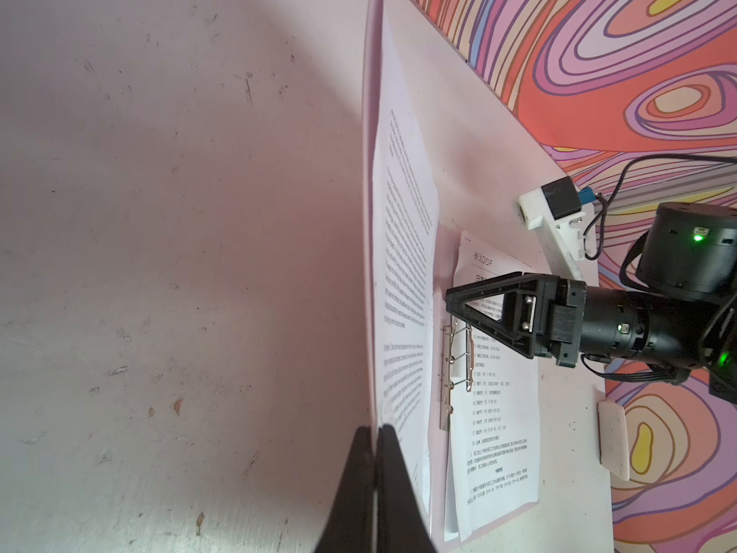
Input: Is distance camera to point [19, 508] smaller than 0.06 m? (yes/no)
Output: no
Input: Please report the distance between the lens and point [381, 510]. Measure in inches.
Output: 2.6 in.
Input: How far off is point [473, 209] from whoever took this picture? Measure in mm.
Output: Maybe 396 mm.
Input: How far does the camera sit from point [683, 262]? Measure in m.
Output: Its depth is about 0.241 m.
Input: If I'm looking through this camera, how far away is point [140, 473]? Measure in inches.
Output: Roughly 6.4 in.
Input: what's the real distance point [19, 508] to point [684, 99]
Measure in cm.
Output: Estimated: 83.9 cm.
